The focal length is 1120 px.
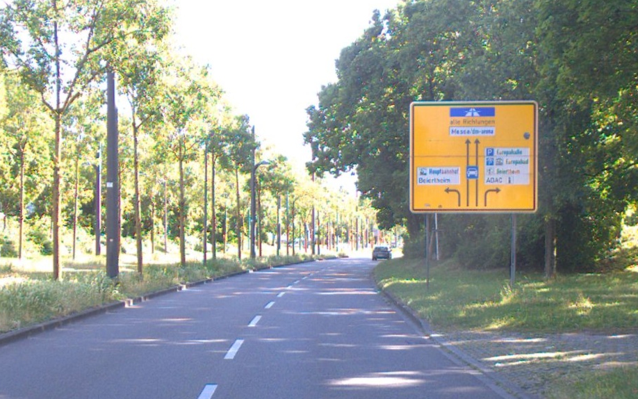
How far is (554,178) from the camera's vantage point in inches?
1347

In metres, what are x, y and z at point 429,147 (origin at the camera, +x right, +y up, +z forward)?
(3.09, 1.39, 31.57)

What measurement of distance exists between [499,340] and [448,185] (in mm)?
13515

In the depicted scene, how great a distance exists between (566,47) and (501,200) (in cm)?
899

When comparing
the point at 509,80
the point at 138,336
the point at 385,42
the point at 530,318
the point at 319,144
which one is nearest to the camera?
the point at 138,336

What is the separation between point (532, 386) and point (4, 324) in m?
8.98

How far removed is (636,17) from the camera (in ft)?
82.7

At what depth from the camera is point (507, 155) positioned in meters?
31.3

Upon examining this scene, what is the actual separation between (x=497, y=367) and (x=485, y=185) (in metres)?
17.3

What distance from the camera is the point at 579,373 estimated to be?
511 inches

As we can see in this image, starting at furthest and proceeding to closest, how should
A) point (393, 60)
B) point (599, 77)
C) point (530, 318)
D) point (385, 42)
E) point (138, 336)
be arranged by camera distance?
1. point (385, 42)
2. point (393, 60)
3. point (599, 77)
4. point (530, 318)
5. point (138, 336)

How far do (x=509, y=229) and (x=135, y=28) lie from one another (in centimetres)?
1829

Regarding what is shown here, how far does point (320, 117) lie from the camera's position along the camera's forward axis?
222 feet

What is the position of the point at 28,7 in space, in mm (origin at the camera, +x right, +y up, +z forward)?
(-5977, 3767, 23259)

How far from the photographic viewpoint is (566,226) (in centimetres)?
3996

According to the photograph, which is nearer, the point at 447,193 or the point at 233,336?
the point at 233,336

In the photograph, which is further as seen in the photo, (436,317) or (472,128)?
(472,128)

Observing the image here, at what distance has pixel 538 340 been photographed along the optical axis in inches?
706

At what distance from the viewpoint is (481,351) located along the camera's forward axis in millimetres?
16672

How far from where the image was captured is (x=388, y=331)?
20.3 metres

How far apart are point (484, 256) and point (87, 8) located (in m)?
21.6

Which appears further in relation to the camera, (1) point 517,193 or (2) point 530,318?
(1) point 517,193

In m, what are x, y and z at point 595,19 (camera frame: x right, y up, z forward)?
(5.66, 3.50, 23.18)
